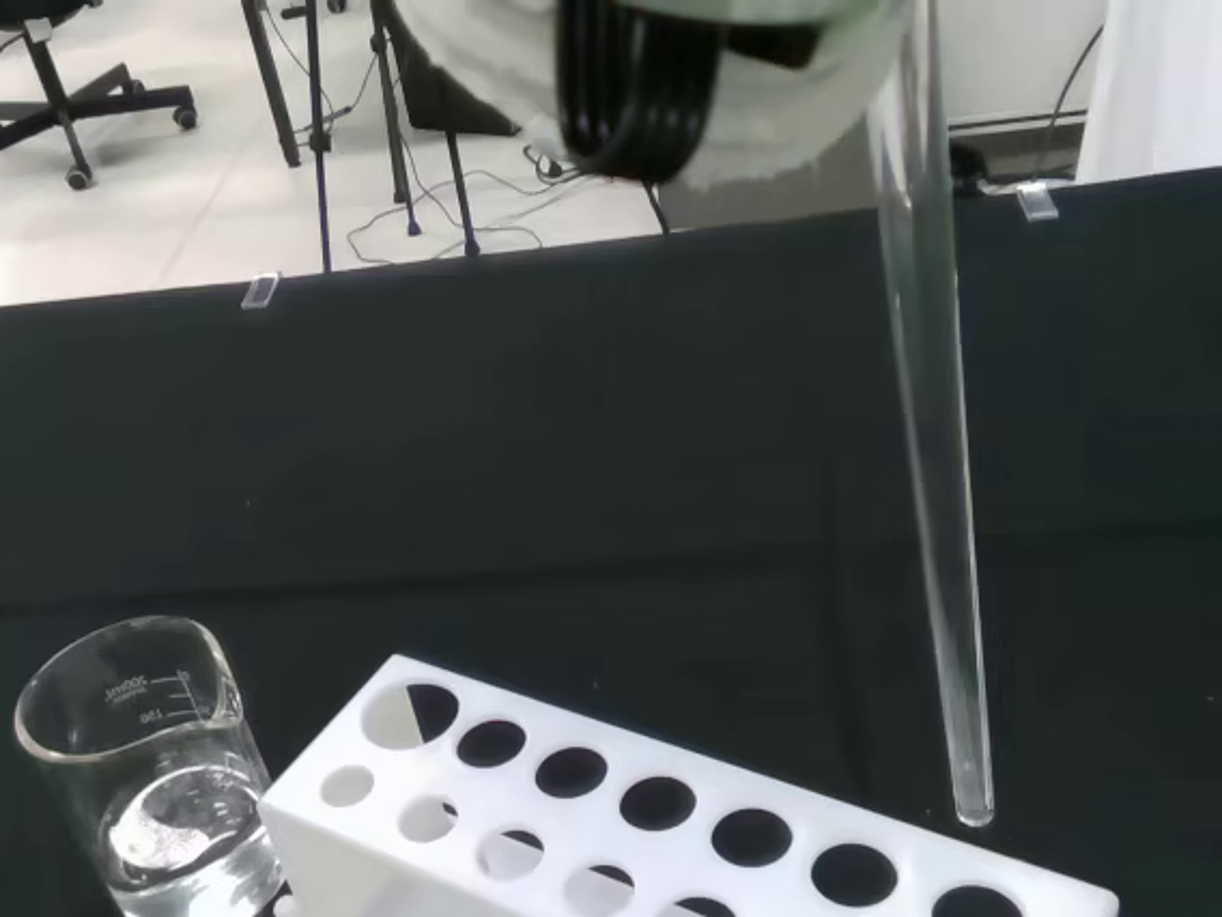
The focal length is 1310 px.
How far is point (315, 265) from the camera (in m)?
2.725
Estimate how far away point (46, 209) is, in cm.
321.0
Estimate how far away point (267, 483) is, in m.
0.702
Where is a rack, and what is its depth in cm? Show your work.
Location: (708, 851)
Edge pixels: (274, 843), (969, 843)
Apparent size = 969 - 274 = 695 px
Physical size ~ 20.3 cm
Depth = focal length * physical size / apparent size = 1310 * 20.3 / 695 = 38.3 cm
